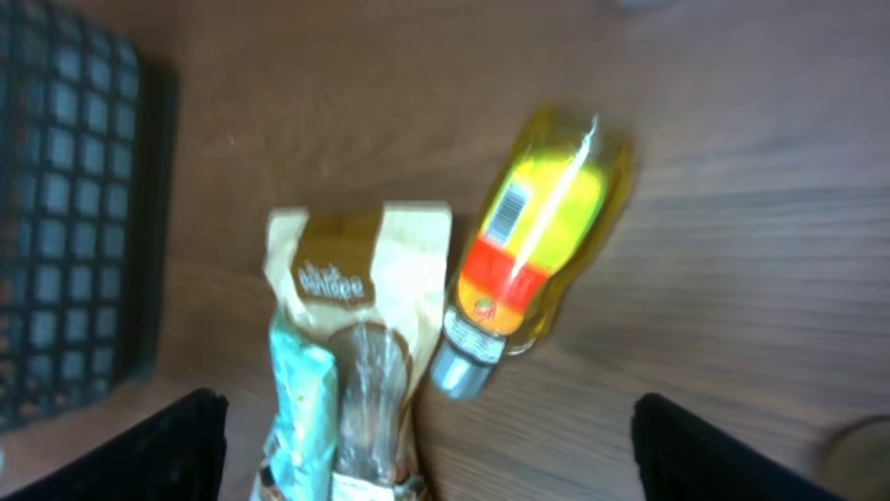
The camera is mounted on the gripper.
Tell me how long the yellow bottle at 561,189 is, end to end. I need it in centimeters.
18.2
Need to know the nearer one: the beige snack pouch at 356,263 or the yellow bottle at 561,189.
yellow bottle
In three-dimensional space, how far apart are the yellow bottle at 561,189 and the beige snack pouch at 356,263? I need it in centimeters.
12.8
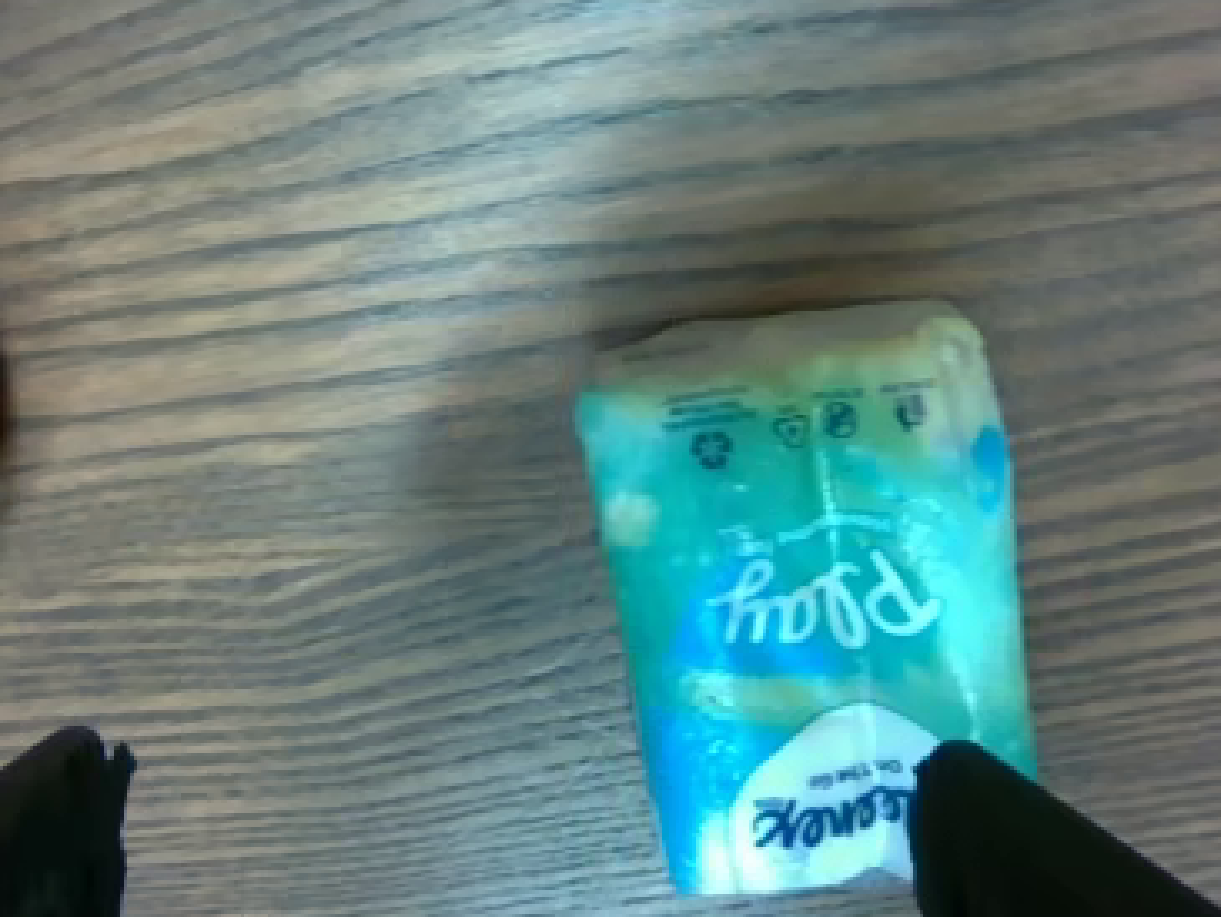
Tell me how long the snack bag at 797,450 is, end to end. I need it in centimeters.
7.5
